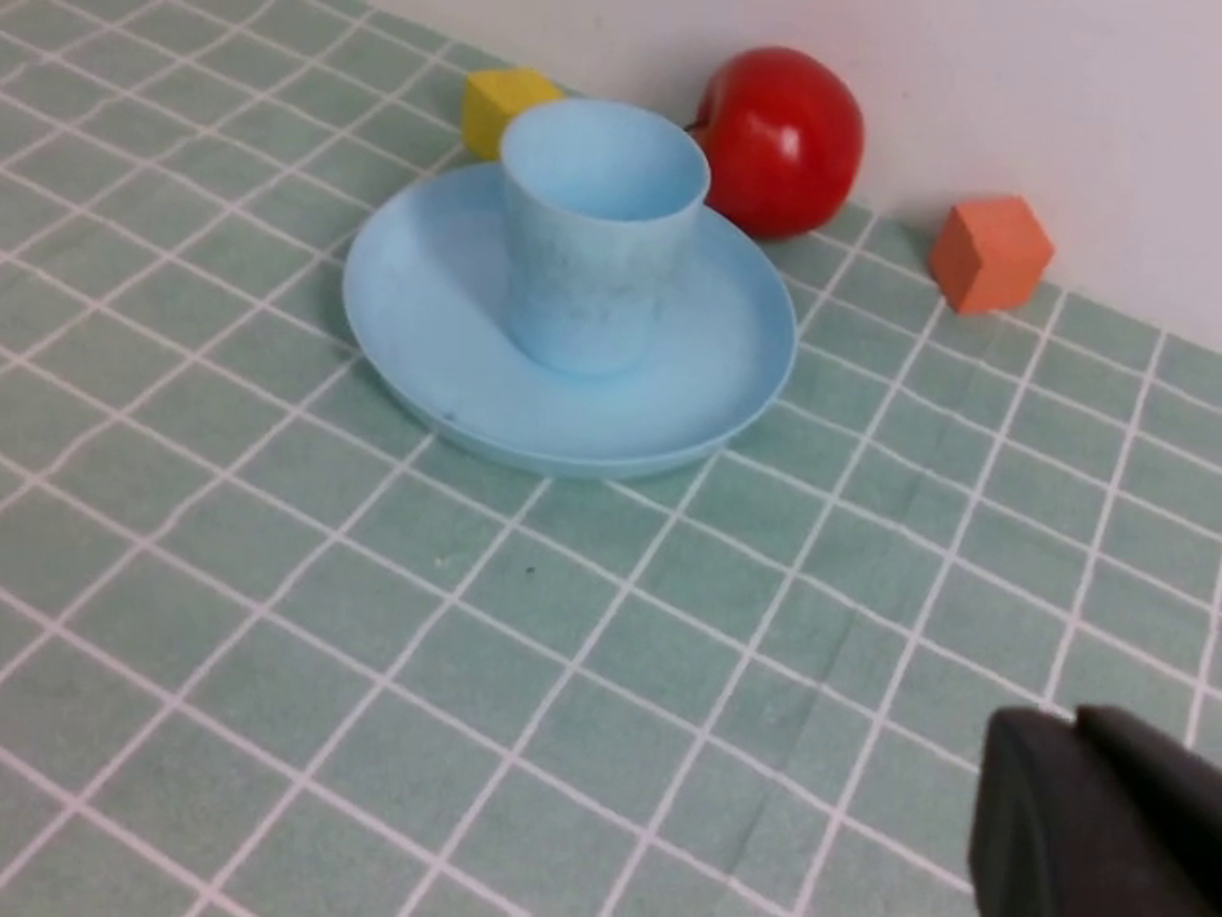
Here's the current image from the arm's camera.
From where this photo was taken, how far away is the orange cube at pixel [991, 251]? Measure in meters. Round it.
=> 0.52 meters
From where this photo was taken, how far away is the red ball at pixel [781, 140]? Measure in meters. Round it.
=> 0.51 meters
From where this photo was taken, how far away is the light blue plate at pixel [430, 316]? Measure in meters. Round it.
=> 0.48 meters
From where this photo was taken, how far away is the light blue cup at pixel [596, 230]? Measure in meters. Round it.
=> 0.40 meters
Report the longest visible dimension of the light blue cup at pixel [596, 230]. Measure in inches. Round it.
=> 4 inches
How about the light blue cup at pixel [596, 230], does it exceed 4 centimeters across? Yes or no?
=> yes
